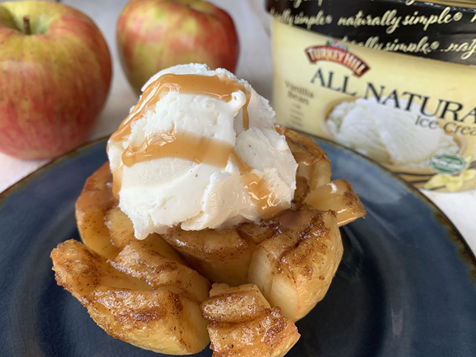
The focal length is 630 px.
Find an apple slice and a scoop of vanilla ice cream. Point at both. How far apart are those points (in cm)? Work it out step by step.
Apple slice: at (135, 298), depth ≈ 22.5 cm
Scoop of vanilla ice cream: at (202, 181), depth ≈ 23.5 cm
Offset across the image ≈ 4.8 cm
Depth offset = 23.5 - 22.5 = 1.0 cm
Distance = √(offset across the image² + depth offset²) = √(4.8² + 1.0²) = 4.9 cm
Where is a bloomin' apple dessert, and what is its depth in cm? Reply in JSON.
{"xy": [206, 222], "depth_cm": 24.0}
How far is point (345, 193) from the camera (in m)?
0.264
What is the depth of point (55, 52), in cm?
32.5
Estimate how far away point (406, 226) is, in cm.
28.8
